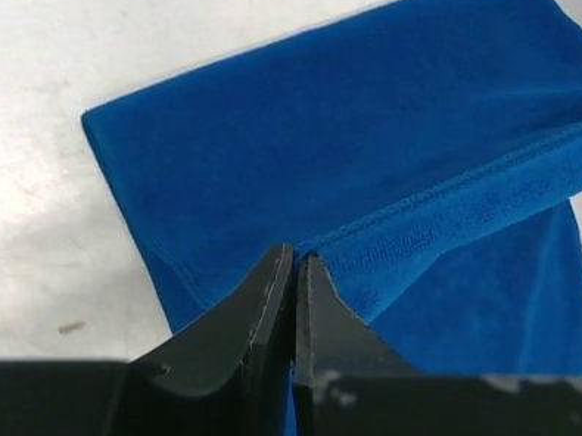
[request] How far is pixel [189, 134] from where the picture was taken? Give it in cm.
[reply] 32.2 centimetres.
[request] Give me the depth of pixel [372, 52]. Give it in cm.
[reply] It's roughly 36.6 centimetres from the lens.
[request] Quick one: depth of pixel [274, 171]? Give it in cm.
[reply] Around 33.8 centimetres.
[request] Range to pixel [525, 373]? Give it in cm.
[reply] That's 40.6 centimetres.
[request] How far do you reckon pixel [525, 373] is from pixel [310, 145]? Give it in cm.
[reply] roughly 22.6 centimetres
